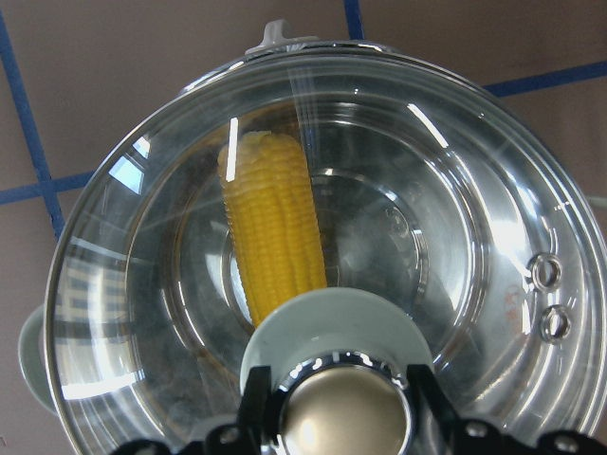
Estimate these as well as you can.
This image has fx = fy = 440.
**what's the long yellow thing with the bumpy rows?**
an ear of corn

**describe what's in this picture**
A wrist or gripper camera looks down through a clear glass lid at a shiny metal pot with a yellow corn cob inside, on a brown surface with blue grid lines.

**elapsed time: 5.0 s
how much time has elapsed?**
5.0 s

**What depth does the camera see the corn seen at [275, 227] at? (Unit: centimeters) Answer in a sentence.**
The corn seen at [275, 227] sits about 23.0 centimeters away.

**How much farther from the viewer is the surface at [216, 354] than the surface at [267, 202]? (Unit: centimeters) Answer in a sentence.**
I'd say 3.8 centimeters.

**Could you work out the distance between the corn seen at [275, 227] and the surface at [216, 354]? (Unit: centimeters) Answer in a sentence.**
It comes to 9.3 centimeters.

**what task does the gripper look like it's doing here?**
handling a pot's glass lid

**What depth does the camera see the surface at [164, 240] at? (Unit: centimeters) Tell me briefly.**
Approximately 23.1 centimeters.

